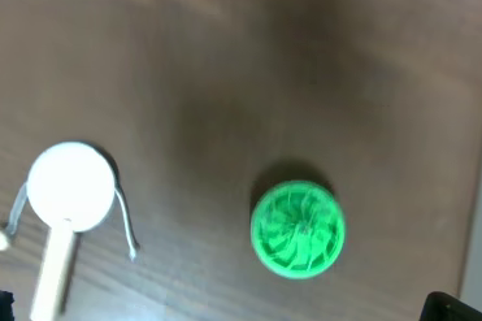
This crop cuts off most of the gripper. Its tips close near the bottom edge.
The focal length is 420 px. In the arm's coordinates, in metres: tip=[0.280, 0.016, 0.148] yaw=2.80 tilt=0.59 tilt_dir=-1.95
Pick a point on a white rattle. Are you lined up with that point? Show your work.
White rattle: pixel (70, 189)
Spot straight below the gripper: (202, 257)
Offset right in the image ≈ -0.078 m
Offset up in the image ≈ 0.039 m
Image right, in the arm's axes = (cos(yaw), sin(yaw)) = (cos(2.80), sin(2.80)) = (-0.942, 0.335)
Image up, in the arm's axes = (-sin(yaw), cos(yaw)) = (-0.335, -0.942)
Move = offset right * image right + offset up * image up = -0.078 * (-0.942, 0.335) + 0.039 * (-0.335, -0.942) = (0.060, -0.063) m
New position = tip + move = (0.280, 0.016) + (0.060, -0.063) = (0.340, -0.047) m
Distance to move = sqrt(0.060^2 + (-0.063)^2) = 0.087 m
Lined up (within 0.02 m)? 0.087 >= 0.02, so no
